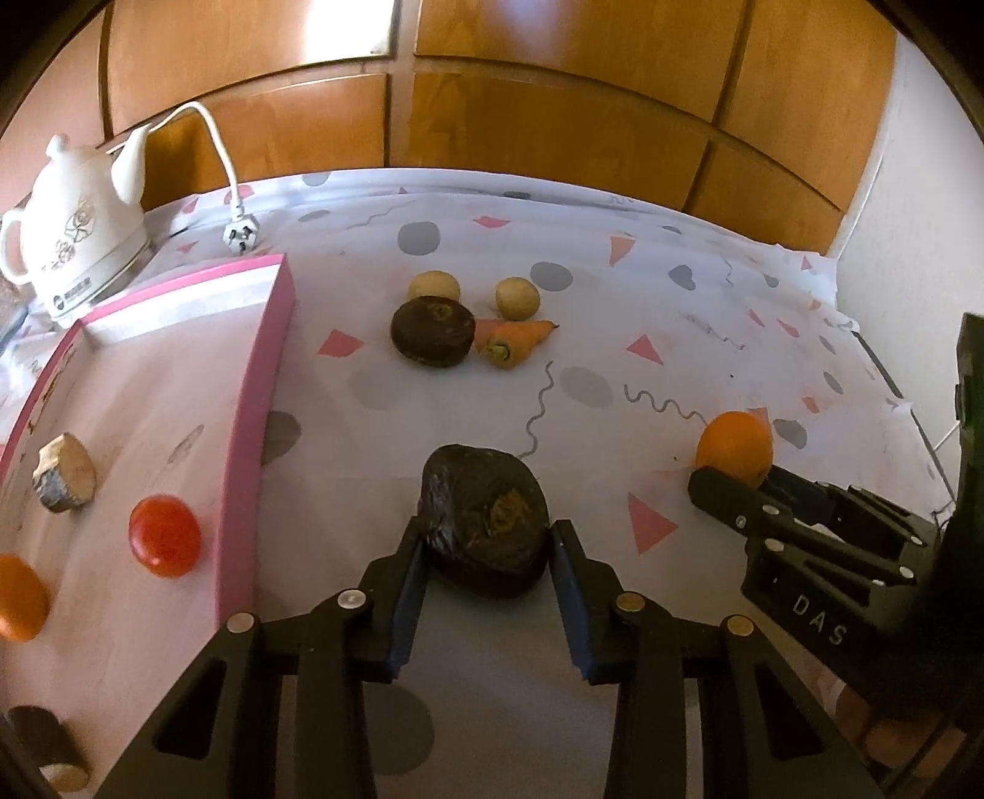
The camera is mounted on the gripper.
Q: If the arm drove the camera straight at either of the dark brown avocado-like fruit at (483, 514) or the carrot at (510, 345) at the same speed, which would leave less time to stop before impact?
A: The dark brown avocado-like fruit
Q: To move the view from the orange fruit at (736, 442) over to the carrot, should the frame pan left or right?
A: Left
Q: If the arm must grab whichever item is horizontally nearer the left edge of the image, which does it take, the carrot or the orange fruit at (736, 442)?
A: The carrot
